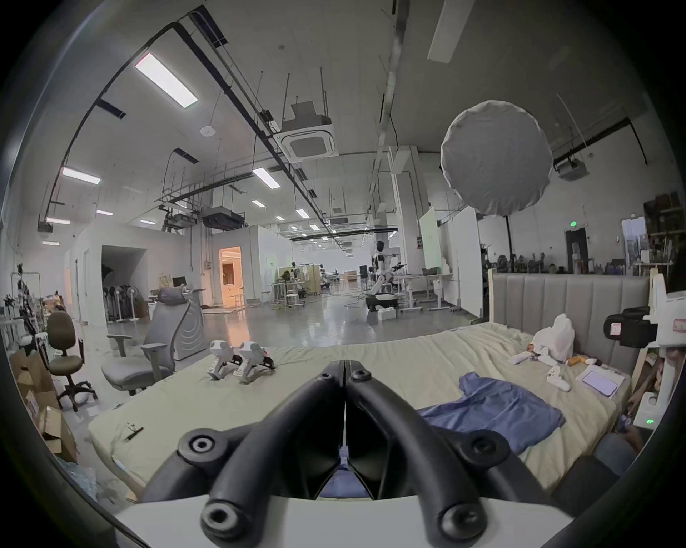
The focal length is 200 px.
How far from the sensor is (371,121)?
15.171 feet

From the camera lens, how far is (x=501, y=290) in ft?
3.557

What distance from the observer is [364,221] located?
7969mm

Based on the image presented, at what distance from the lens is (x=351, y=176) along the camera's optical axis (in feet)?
24.351

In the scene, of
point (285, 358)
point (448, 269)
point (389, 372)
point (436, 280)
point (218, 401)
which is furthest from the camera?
point (436, 280)

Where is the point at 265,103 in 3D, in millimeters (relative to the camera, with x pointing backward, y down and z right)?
(-3553, -4191, -1918)

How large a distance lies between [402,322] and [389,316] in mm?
359

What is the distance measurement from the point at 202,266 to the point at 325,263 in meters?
4.772

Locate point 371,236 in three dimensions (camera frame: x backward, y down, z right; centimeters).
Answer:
(-776.8, -150.4, 109.1)

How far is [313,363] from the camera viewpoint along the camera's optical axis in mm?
994

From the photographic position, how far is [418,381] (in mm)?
708

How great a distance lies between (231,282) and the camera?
6975mm

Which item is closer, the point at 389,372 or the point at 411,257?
the point at 389,372

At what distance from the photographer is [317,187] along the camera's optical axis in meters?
7.901

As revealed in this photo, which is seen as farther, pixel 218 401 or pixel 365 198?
pixel 365 198

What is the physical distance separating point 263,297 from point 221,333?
3500mm

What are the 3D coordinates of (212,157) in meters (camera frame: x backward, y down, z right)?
(-4.992, -3.835, -4.289)

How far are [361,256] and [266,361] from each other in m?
7.099

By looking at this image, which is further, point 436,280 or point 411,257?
point 411,257

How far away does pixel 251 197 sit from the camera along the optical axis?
24.048 ft

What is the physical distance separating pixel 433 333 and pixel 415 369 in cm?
200.5

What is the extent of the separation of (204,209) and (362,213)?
19.795ft

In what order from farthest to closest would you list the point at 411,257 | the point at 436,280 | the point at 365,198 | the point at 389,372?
the point at 365,198, the point at 411,257, the point at 436,280, the point at 389,372
